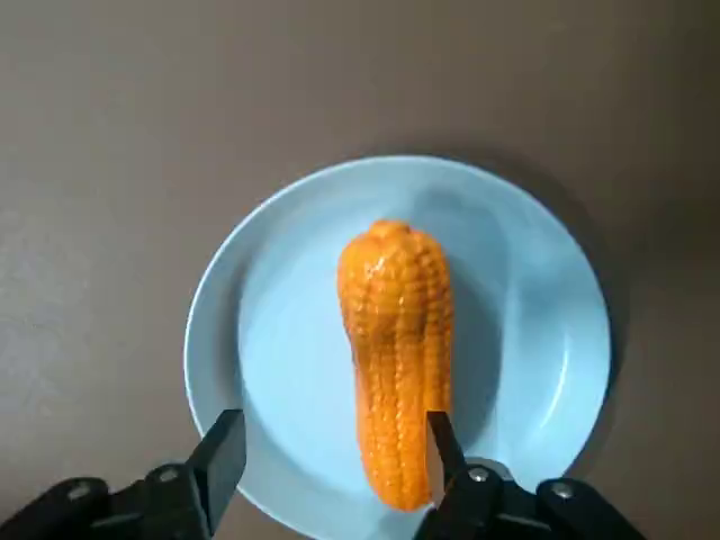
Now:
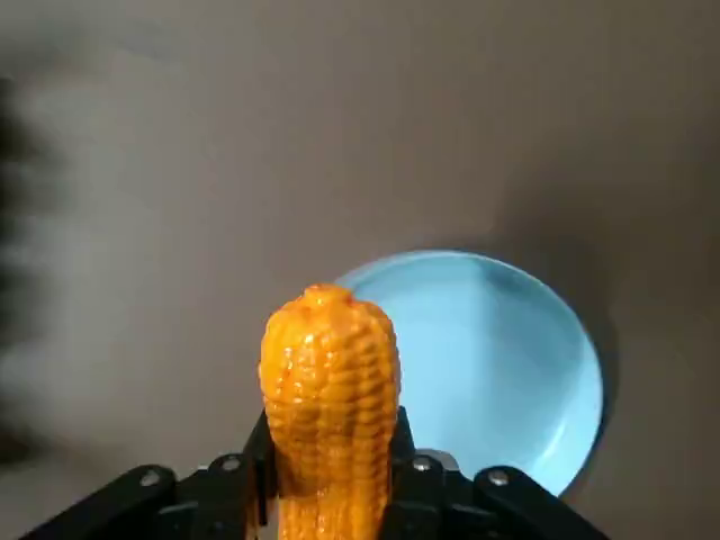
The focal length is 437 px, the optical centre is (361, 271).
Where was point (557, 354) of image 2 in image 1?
[545, 277]
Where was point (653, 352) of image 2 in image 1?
[667, 254]
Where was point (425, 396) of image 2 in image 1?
hidden
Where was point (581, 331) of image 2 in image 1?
[569, 238]
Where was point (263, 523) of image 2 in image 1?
on the gripper
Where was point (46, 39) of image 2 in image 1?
out of view
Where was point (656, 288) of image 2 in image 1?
[658, 168]
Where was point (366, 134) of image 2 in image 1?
[241, 30]
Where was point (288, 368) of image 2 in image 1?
moved
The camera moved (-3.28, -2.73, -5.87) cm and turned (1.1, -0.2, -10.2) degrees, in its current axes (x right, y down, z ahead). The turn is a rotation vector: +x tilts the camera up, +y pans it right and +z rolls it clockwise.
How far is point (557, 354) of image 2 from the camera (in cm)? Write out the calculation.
Same point in image 1: (545, 277)
Lens distortion: small
Without the rotation = (545, 277) rotated by (-1.1, 0.2, 10.2) degrees = (542, 318)
Parallax in y = 318 - 354 = -36 px
Pixels from centre = 318 - 271 = 47 px
Depth = (focal length · move down - pixels from centre · move ahead) / parallax = (437 · (-2.73) - 47 · (-5.87)) / (-36) = (-1193.01 - (-275.89)) / (-36) = -917.12 / (-36) = 25.5 cm
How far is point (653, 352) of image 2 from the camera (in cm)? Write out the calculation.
Same point in image 1: (667, 254)
Lens distortion: small
Without the rotation = (667, 254) rotated by (-1.1, 0.2, 10.2) degrees = (667, 317)
Parallax in y = 317 - 352 = -35 px
Pixels from centre = 317 - 271 = 46 px
Depth = (focal length · move down - pixels from centre · move ahead) / parallax = (437 · (-2.73) - 46 · (-5.87)) / (-35) = (-1193.01 - (-270.02)) / (-35) = -922.99 / (-35) = 26.4 cm
